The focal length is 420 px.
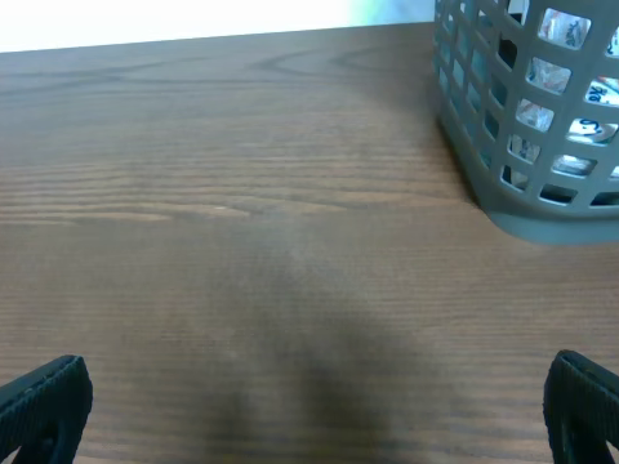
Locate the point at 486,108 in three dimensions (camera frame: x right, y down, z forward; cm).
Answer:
(11.1, -7.7, 26.8)

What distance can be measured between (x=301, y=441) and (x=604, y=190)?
0.222 metres

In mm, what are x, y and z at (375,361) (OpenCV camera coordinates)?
(37, 73, 237)

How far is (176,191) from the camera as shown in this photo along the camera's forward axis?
1.119 ft

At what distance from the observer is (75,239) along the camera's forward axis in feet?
1.006

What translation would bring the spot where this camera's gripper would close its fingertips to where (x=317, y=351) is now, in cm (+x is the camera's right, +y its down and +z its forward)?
(1.1, 3.5, 14.7)

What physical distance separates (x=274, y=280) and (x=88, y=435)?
0.135 meters

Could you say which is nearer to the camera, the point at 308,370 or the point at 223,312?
the point at 308,370

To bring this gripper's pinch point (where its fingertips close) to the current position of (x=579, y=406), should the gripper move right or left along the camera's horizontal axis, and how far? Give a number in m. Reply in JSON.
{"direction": "right", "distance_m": 0.055}

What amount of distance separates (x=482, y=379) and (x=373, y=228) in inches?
4.82

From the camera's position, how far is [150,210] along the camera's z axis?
12.83 inches

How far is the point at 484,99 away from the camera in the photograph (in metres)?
0.271

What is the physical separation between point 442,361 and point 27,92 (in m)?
0.524

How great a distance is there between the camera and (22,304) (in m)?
0.267

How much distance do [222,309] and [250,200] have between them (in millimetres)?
102

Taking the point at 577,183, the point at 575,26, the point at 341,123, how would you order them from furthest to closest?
the point at 341,123 > the point at 577,183 > the point at 575,26

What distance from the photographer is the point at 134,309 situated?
26.3cm

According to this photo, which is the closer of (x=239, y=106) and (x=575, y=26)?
(x=575, y=26)

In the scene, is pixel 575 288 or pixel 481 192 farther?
pixel 481 192

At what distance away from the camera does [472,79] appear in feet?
0.939

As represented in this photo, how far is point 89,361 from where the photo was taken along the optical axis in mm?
239

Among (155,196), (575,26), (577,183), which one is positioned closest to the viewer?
(575,26)

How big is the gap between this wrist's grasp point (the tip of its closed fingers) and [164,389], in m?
0.160

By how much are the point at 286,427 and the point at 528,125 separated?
20.7 centimetres

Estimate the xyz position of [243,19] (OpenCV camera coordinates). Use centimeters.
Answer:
(-8.8, -28.0, 54.7)

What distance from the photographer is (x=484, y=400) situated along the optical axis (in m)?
0.222

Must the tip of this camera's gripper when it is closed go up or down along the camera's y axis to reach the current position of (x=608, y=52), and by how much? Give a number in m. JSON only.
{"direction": "up", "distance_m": 0.118}
